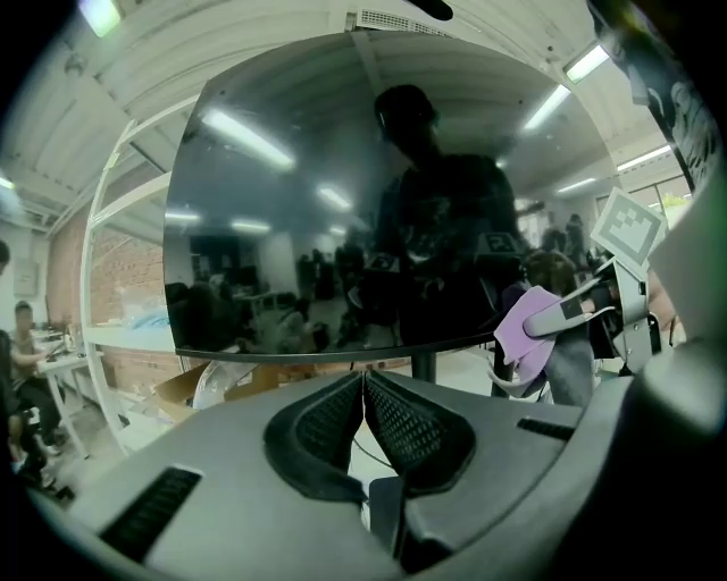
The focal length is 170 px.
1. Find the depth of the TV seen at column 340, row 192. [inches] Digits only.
8
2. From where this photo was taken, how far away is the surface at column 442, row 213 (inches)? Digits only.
8
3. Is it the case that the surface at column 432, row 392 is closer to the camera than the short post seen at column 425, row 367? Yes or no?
yes
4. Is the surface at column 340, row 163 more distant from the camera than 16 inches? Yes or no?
no
